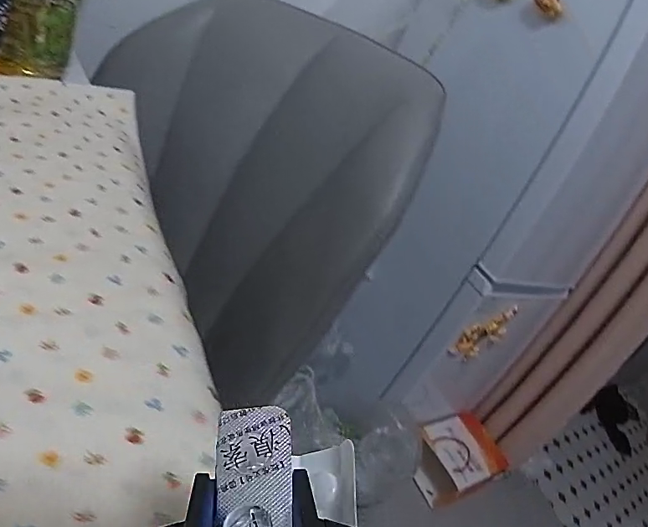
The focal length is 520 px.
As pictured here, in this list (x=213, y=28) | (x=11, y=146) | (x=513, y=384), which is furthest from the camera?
(x=513, y=384)

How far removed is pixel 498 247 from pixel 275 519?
949mm

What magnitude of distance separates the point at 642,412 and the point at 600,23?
7.933ft

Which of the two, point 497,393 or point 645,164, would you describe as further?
point 497,393

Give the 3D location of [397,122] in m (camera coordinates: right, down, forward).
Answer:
(0.082, -0.154, 0.547)

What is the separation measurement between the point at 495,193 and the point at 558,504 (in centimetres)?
113.4

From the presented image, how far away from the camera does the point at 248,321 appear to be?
2.008 ft

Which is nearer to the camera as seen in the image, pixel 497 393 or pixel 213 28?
pixel 213 28

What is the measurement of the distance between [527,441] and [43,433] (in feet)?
4.723

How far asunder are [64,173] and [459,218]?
84.8 cm

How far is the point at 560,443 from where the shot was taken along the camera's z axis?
1.766 m

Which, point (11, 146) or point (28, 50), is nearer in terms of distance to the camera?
point (11, 146)

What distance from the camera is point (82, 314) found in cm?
23.8

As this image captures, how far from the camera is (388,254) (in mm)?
1195

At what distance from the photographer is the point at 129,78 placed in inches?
25.31

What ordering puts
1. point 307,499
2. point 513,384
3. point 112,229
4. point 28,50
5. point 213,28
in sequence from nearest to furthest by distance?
point 307,499, point 112,229, point 28,50, point 213,28, point 513,384

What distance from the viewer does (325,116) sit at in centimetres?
60.9

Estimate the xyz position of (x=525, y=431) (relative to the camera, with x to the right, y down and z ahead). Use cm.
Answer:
(59.2, 45.1, 134.7)

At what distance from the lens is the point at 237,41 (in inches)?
26.00

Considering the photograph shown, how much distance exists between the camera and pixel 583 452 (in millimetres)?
1803

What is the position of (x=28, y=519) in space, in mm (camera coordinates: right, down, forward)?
(-104, 88, 143)

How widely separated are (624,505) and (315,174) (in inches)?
75.76

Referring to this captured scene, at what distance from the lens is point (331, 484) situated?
5.67 inches
